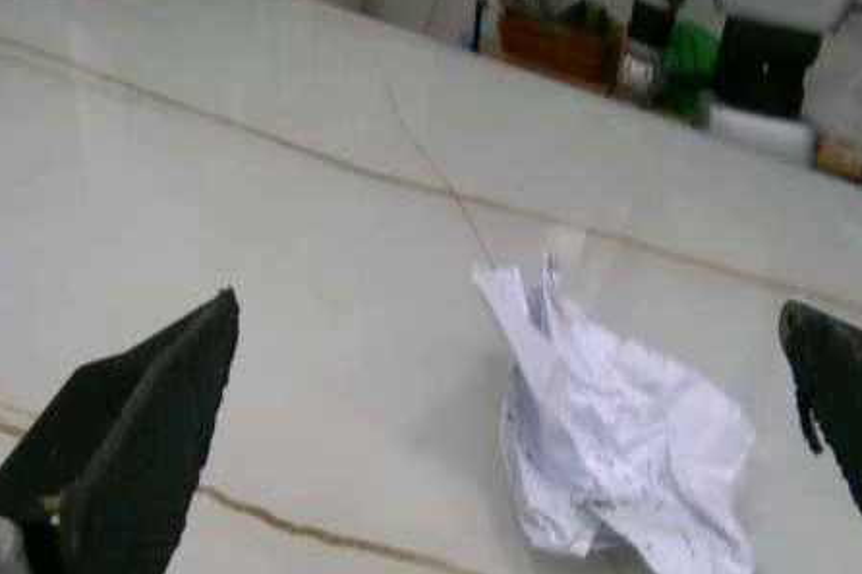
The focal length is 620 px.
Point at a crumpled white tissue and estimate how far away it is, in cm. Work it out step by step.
Pixel: (619, 437)
Opposite edges: (507, 452), (743, 410)
Size in pixels = sqrt((743 - 507)^2 + (452 - 410)^2) = 240 px
True size: about 11.5 cm
Distance from the camera = focal length * true size / size in pixels = 620 * 11.5 / 240 = 29.7 cm
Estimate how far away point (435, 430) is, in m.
0.323
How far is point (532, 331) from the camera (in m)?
0.280
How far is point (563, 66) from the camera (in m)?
1.978
